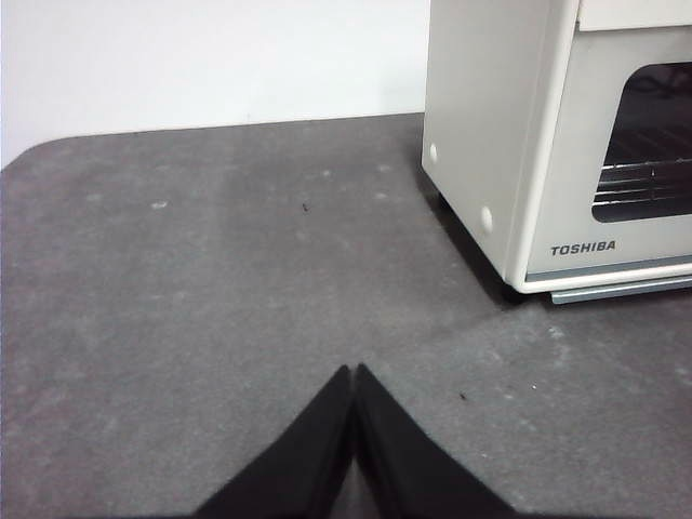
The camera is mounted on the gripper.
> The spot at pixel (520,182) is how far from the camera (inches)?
~10.8in
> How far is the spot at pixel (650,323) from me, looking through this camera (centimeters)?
~31.6cm
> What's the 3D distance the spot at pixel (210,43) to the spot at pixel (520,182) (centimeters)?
~49.5cm
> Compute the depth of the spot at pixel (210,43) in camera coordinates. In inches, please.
~24.3in
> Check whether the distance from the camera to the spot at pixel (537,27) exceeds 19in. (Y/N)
N
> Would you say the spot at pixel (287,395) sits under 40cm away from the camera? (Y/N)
Y
